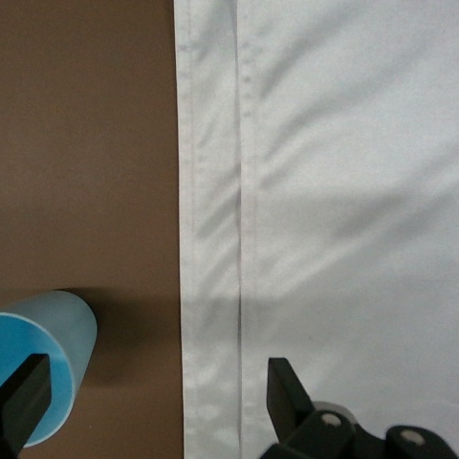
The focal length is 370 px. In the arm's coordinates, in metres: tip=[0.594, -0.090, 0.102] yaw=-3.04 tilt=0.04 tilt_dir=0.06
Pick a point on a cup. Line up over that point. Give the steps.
Cup: pixel (53, 324)
Spot straight below the gripper: (174, 306)
Error right in the picture ≈ -0.062 m
Error up in the picture ≈ 0.010 m, ignoring height (the point only appears below the landing spot because of the viewpoint)
Picture right, in the arm's axes = (cos(yaw), sin(yaw)) = (cos(-3.04), sin(-3.04)) = (-0.995, -0.101)
Picture up, in the arm's axes = (-sin(yaw), cos(yaw)) = (0.101, -0.995)
Move = error right · picture right + error up · picture up = -0.062 · (-0.995, -0.101) + 0.010 · (0.101, -0.995) = (0.063, -0.004) m
Target = tip + move = (0.594, -0.090) + (0.063, -0.004) = (0.657, -0.094) m
Distance to move = √(0.063² + (-0.004)²) = 0.063 m
Lined up to begin with (within 0.02 m)? 0.063 ≥ 0.02, so no
